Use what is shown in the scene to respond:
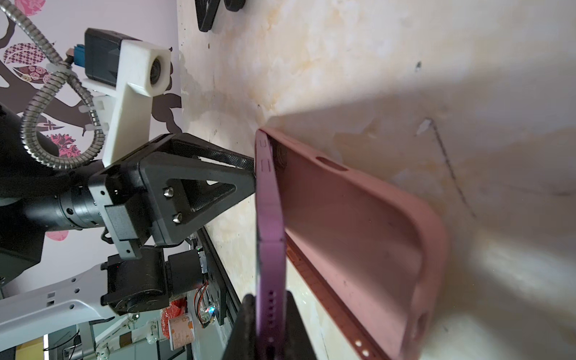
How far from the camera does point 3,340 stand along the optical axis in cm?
29.2

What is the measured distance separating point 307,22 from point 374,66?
2.35 inches

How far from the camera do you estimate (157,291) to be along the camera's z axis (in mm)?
353

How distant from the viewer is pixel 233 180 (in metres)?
0.184

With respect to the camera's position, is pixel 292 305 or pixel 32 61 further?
pixel 32 61

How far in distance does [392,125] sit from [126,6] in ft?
2.167

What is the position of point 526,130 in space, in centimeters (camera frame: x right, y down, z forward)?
(6.4, -1.3, 7.2)

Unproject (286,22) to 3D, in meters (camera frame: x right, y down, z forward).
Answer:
(-0.002, -0.100, 0.160)

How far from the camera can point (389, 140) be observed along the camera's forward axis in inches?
4.20

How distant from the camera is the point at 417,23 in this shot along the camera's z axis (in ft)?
0.298

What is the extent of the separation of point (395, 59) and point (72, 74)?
20.6 cm

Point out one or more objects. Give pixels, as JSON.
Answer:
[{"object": "case", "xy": [355, 230]}, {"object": "phone", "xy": [269, 223]}]

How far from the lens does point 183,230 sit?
0.617 feet

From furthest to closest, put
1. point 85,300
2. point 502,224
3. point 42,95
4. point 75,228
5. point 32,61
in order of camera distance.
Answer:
1. point 32,61
2. point 85,300
3. point 75,228
4. point 42,95
5. point 502,224

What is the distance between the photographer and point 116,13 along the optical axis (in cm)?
49.2

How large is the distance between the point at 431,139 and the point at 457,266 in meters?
0.042

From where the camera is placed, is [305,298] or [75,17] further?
[75,17]

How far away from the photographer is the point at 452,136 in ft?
0.284
